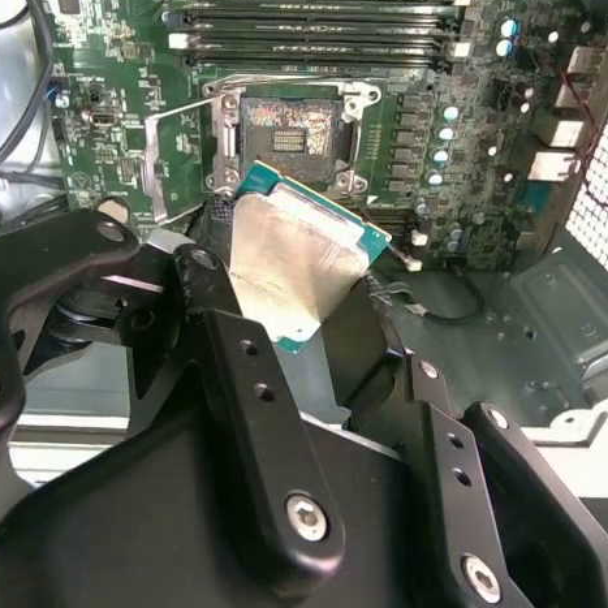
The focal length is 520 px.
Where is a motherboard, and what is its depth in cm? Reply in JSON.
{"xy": [414, 103], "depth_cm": 29.4}
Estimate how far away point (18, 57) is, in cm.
30.1
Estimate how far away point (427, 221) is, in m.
0.327
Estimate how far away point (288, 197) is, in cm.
13.8
